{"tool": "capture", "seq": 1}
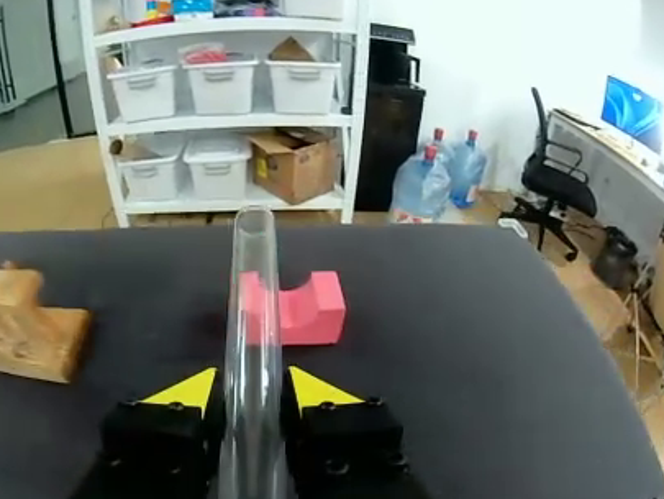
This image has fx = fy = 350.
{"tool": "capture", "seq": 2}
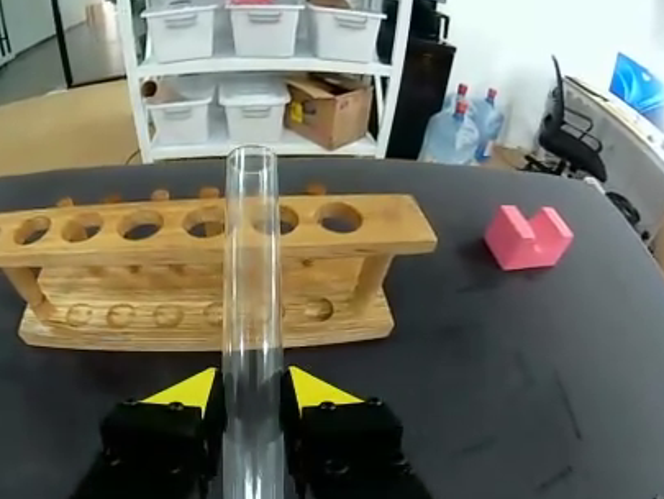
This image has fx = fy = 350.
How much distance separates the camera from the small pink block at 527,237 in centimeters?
25.7 centimetres
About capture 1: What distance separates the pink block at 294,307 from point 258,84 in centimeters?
150.3 centimetres
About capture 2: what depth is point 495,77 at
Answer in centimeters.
201.6 centimetres
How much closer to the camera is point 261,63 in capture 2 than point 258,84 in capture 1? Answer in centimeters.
26.0 centimetres
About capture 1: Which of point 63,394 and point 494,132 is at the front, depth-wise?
Point 63,394
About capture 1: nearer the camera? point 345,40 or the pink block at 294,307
The pink block at 294,307
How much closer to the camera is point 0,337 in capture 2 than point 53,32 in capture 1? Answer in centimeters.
181.4 centimetres
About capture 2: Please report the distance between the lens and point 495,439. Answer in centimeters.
17.5 centimetres
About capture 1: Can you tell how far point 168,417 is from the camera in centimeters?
6.9 centimetres
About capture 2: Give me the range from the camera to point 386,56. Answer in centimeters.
143.5 centimetres
